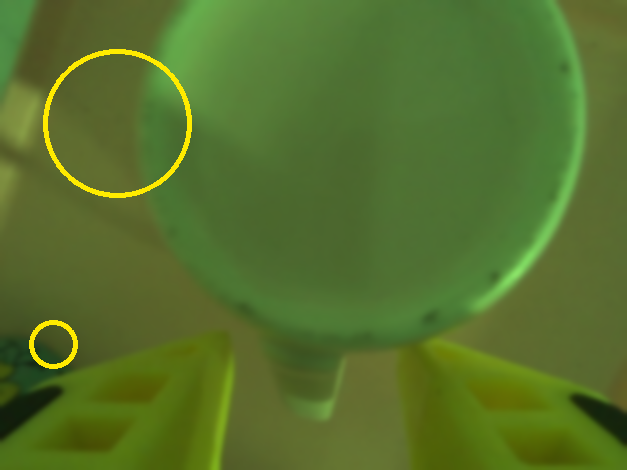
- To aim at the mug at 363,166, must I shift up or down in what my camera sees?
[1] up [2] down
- 1
